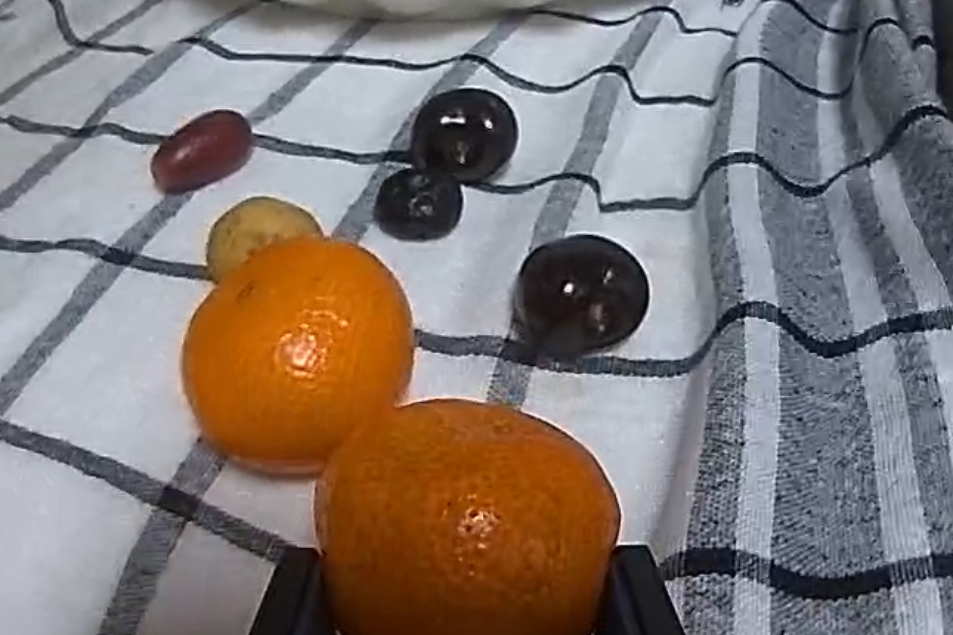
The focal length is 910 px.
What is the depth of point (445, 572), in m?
0.099
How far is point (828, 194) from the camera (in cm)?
23.1
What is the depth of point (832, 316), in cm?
20.0
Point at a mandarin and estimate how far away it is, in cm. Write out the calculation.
Pixel: (463, 524)
Opposite edges: (314, 508), (603, 582)
Size in the image = √((603 − 314)² + (582 − 508)²) = 298 px
True size ≈ 3.6 cm
Distance from the camera = focal length × true size ÷ size in the image = 910 × 3.6 ÷ 298 = 11.0 cm
